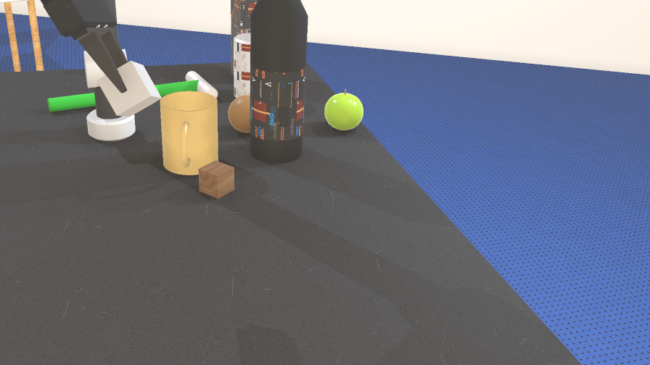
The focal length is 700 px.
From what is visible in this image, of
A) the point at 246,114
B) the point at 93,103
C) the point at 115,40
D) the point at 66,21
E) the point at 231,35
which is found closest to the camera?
the point at 66,21

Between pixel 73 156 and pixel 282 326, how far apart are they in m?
0.538

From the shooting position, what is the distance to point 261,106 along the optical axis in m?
1.107

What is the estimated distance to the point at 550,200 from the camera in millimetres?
2455

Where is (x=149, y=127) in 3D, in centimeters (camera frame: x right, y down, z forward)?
(-31.1, -9.9, 124.9)

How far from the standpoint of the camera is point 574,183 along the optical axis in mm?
2582

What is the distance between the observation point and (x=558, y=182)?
258.0 cm

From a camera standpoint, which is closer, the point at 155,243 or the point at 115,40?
the point at 115,40

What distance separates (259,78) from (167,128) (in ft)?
0.523

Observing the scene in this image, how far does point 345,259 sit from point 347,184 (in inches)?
8.31

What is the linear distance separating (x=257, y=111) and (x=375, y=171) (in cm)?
21.3

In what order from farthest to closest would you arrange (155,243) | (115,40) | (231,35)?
1. (231,35)
2. (155,243)
3. (115,40)

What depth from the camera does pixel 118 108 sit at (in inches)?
30.92

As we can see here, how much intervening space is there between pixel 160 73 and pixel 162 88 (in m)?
0.153

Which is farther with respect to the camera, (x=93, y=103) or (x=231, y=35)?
(x=231, y=35)

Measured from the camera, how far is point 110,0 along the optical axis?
3.608 feet

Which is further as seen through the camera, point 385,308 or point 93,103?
point 93,103

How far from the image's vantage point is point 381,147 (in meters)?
1.227

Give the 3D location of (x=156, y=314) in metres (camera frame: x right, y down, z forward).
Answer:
(-0.189, 0.149, 0.789)

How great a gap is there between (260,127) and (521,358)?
21.97 inches

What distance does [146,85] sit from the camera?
78.7cm

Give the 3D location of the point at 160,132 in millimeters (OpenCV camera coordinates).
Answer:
(-288, -88, 1232)

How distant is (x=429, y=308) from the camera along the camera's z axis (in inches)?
32.53
